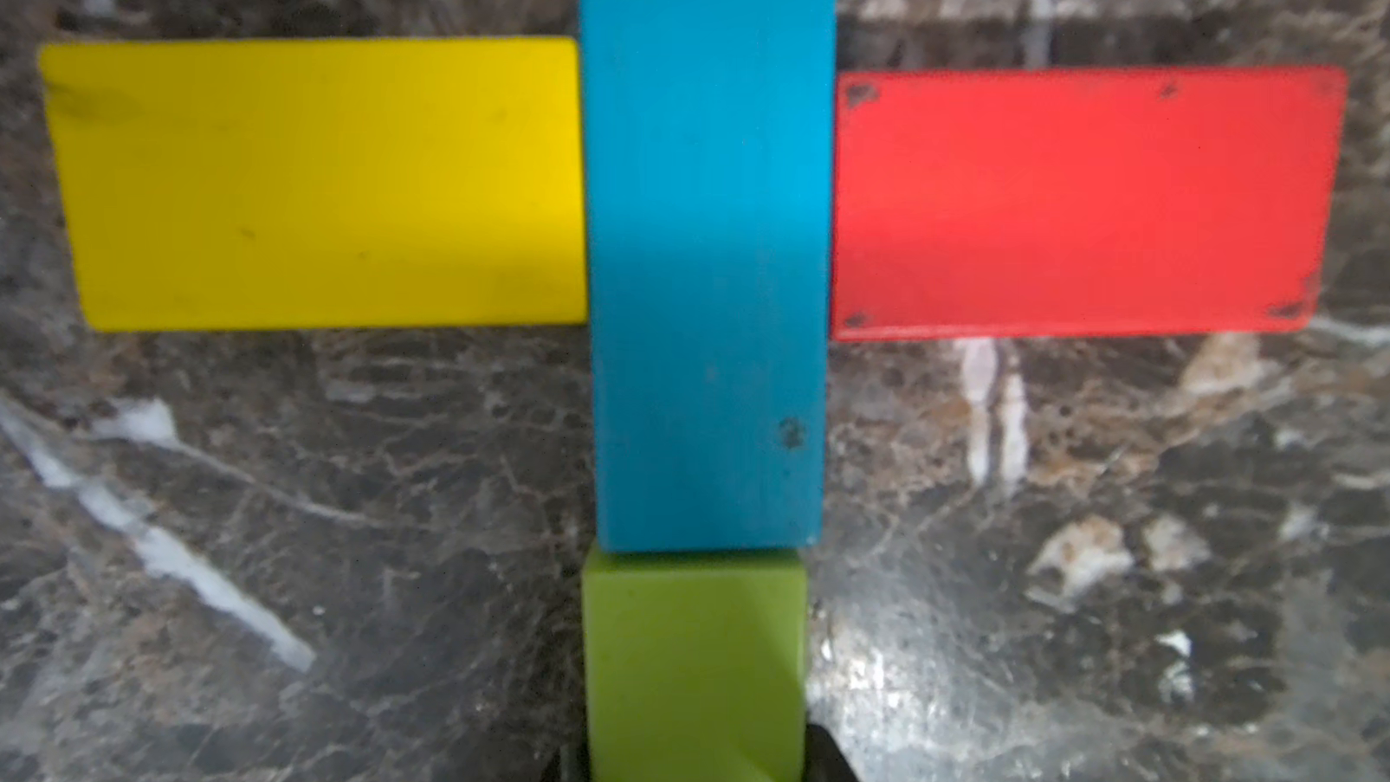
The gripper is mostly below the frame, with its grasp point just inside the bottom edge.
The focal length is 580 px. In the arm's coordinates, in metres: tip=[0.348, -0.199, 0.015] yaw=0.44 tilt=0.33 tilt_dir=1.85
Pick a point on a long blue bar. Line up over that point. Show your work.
Long blue bar: at (706, 231)
Spot straight below the gripper: (686, 750)
Gap right in the image ≈ 0.002 m
Gap up in the image ≈ 0.074 m
Image right, in the arm's axes = (cos(yaw), sin(yaw)) = (cos(0.44), sin(0.44)) = (0.905, 0.426)
Image up, in the arm's axes = (-sin(yaw), cos(yaw)) = (-0.426, 0.905)
Move = gap right * image right + gap up * image up = 0.002 * (0.905, 0.426) + 0.074 * (-0.426, 0.905) = (-0.030, 0.068) m
Goal = tip + move = (0.348, -0.199) + (-0.030, 0.068) = (0.318, -0.131) m
Length of the move = sqrt((-0.030)^2 + 0.068^2) = 0.074 m
Already lined up (within 0.02 m)? 0.074 >= 0.02, so no
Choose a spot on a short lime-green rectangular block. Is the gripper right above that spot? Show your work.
Short lime-green rectangular block: at (693, 707)
Spot straight below the gripper: (686, 750)
Gap right in the image ≈ 0.000 m
Gap up in the image ≈ 0.016 m
Image right, in the arm's axes = (cos(yaw), sin(yaw)) = (cos(0.44), sin(0.44)) = (0.905, 0.426)
Image up, in the arm's axes = (-sin(yaw), cos(yaw)) = (-0.426, 0.905)
Move = gap right * image right + gap up * image up = 0.000 * (0.905, 0.426) + 0.016 * (-0.426, 0.905) = (-0.007, 0.014) m
Goal = tip + move = (0.348, -0.199) + (-0.007, 0.014) = (0.341, -0.185) m
Length of the move = sqrt((-0.007)^2 + 0.014^2) = 0.016 m
Lined up (within 0.02 m)? 0.016 < 0.02, so yes
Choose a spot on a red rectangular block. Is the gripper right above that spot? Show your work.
Red rectangular block: at (1075, 206)
Spot straight below the gripper: (686, 750)
Gap right in the image ≈ 0.046 m
Gap up in the image ≈ 0.077 m
Image right, in the arm's axes = (cos(yaw), sin(yaw)) = (cos(0.44), sin(0.44)) = (0.905, 0.426)
Image up, in the arm's axes = (-sin(yaw), cos(yaw)) = (-0.426, 0.905)
Move = gap right * image right + gap up * image up = 0.046 * (0.905, 0.426) + 0.077 * (-0.426, 0.905) = (0.009, 0.089) m
Goal = tip + move = (0.348, -0.199) + (0.009, 0.089) = (0.357, -0.110) m
Length of the move = sqrt(0.009^2 + 0.089^2) = 0.089 m
Lined up (within 0.02 m)? 0.089 >= 0.02, so no
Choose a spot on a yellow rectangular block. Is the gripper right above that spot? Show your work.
Yellow rectangular block: at (319, 186)
Spot straight below the gripper: (686, 750)
Gap right in the image ≈ -0.043 m
Gap up in the image ≈ 0.079 m
Image right, in the arm's axes = (cos(yaw), sin(yaw)) = (cos(0.44), sin(0.44)) = (0.905, 0.426)
Image up, in the arm's axes = (-sin(yaw), cos(yaw)) = (-0.426, 0.905)
Move = gap right * image right + gap up * image up = -0.043 * (0.905, 0.426) + 0.079 * (-0.426, 0.905) = (-0.073, 0.053) m
Goal = tip + move = (0.348, -0.199) + (-0.073, 0.053) = (0.275, -0.146) m
Length of the move = sqrt((-0.073)^2 + 0.053^2) = 0.090 m
Lined up (within 0.02 m)? 0.090 >= 0.02, so no
